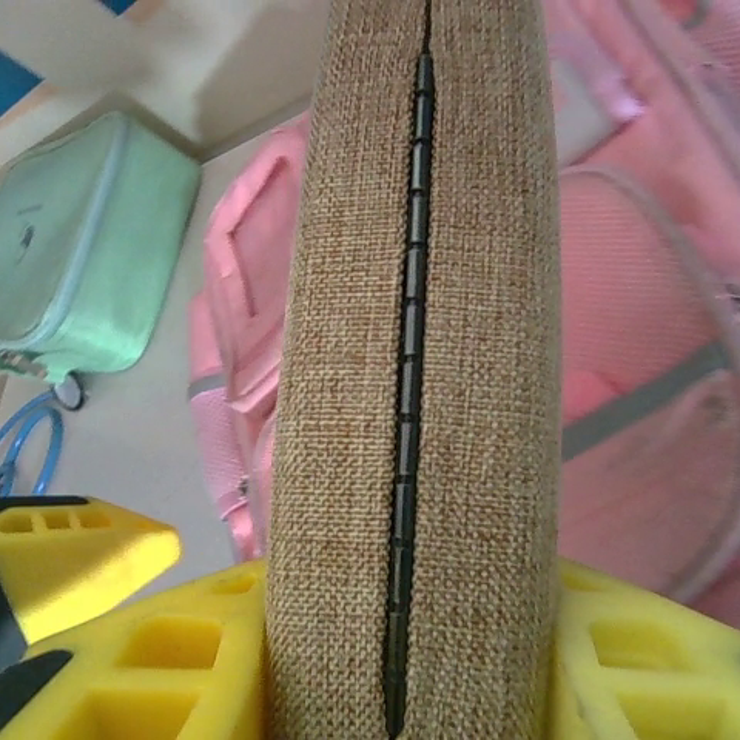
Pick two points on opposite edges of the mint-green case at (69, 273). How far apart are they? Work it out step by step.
Physical size ~ 24.4 cm
Opposite edges: (31, 374), (128, 117)
Apparent size = sqrt((128 - 31)**2 + (374 - 117)**2) = 275 px
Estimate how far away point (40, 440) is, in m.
0.61
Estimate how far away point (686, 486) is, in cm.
15.1
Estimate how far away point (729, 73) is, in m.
0.21
